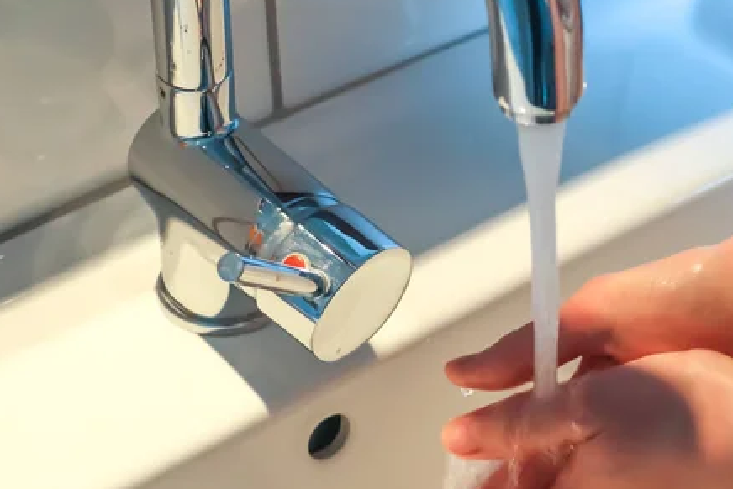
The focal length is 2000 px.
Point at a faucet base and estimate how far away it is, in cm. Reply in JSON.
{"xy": [207, 321], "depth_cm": 89.9}
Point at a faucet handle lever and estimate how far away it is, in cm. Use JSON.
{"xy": [271, 276], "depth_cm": 81.3}
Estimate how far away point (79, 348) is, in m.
0.90
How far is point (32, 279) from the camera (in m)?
0.92
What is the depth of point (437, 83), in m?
1.03
